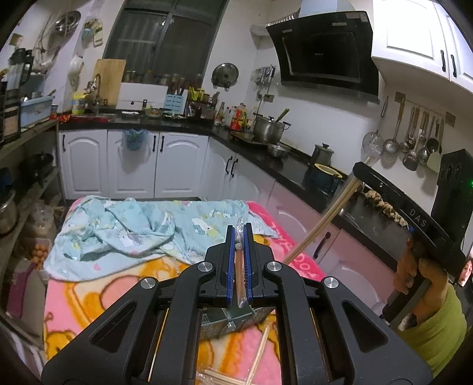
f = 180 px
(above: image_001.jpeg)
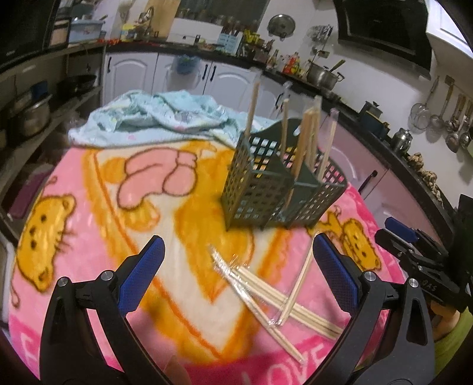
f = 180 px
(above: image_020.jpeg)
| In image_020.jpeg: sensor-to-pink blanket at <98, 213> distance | 20 cm. |
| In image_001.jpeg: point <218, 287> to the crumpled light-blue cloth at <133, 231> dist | 46 cm. |
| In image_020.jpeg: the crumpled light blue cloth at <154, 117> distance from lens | 38 cm. |
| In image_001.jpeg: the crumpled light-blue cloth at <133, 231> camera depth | 43 cm. |
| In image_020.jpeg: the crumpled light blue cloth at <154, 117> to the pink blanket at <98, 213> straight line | 27 cm. |
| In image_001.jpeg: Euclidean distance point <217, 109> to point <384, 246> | 188 cm. |
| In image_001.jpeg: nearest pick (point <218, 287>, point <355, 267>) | Point <218, 287>. |
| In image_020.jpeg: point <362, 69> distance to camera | 92 cm. |
